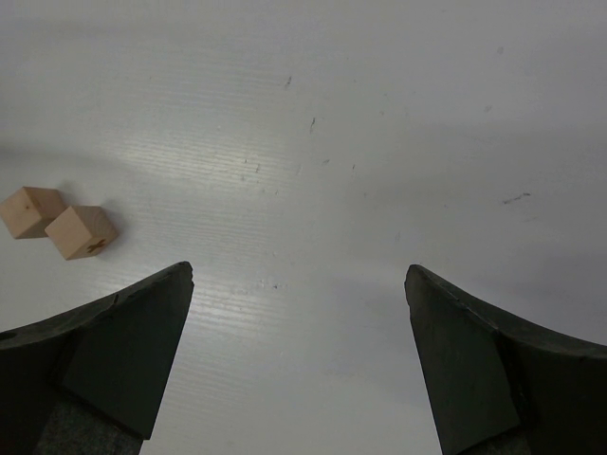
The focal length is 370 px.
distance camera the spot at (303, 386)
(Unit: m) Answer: I'd estimate 0.276 metres.
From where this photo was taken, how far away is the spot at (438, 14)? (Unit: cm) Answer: Approximately 25.5 centimetres.
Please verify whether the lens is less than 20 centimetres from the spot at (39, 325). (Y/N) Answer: Y.
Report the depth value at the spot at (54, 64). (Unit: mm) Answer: Somewhere near 300 millimetres.
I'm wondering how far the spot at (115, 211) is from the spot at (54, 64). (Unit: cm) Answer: The distance is about 13.1 centimetres.
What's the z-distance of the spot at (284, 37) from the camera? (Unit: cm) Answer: That's 27.2 centimetres.
